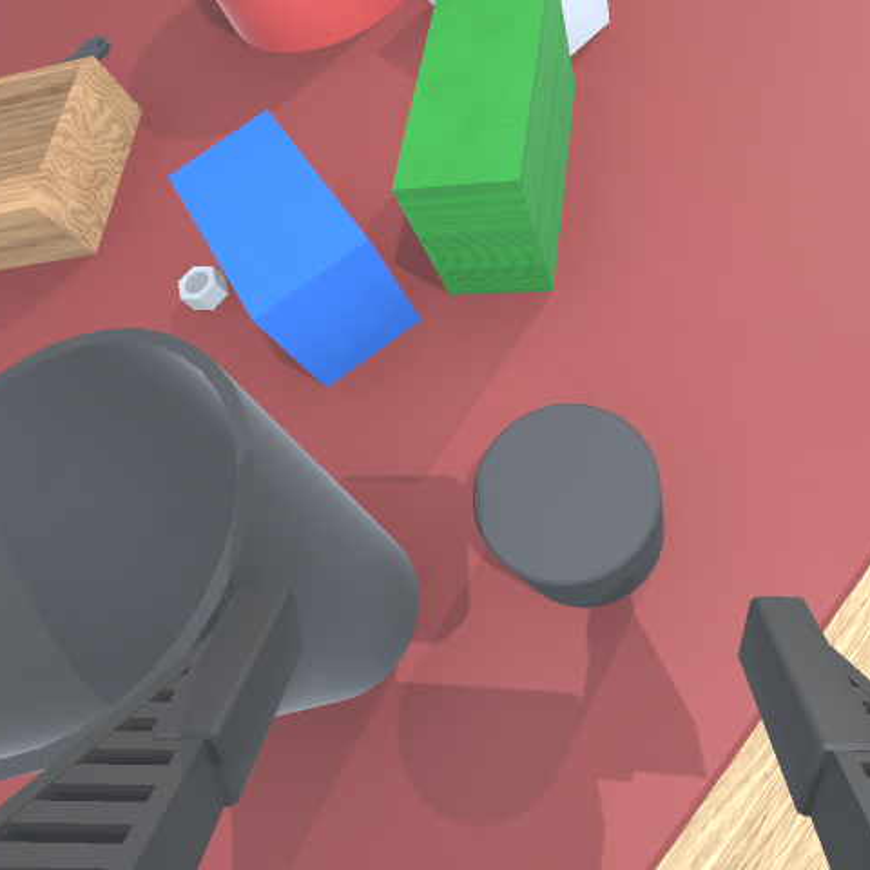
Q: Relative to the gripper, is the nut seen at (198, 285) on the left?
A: yes
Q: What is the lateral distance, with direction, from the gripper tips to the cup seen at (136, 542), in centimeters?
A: left: 10.0
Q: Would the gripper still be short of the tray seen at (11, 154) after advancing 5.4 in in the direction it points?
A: yes
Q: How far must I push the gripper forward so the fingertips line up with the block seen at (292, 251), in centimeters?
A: 13.2
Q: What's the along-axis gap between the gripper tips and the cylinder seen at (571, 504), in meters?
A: 0.057
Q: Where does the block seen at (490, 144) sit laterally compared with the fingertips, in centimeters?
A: left: 1.1
